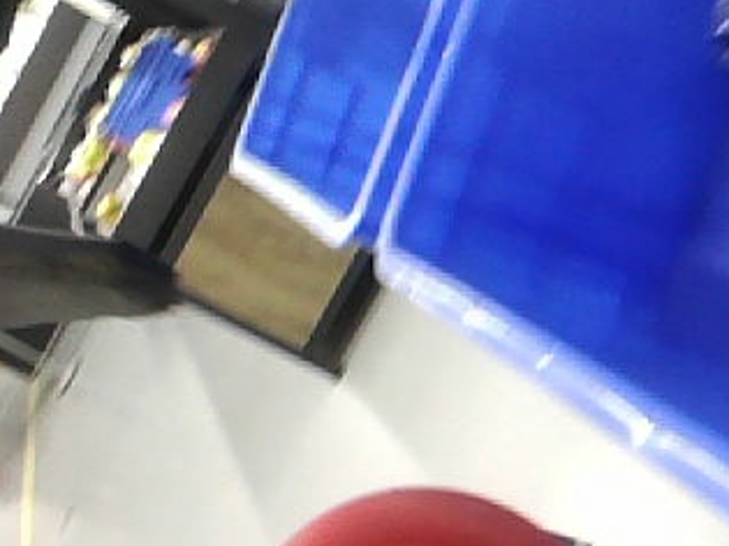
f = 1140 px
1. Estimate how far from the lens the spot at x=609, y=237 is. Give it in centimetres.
59.8 centimetres from the camera.
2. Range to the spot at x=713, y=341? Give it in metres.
The camera is 0.559 metres from the spot at x=713, y=341.
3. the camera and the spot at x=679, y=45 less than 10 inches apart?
no
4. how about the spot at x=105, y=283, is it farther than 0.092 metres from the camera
yes
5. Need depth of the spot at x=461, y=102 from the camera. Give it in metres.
Estimated at 0.564 metres.
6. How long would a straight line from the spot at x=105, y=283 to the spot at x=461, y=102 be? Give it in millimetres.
My estimate is 385 millimetres.
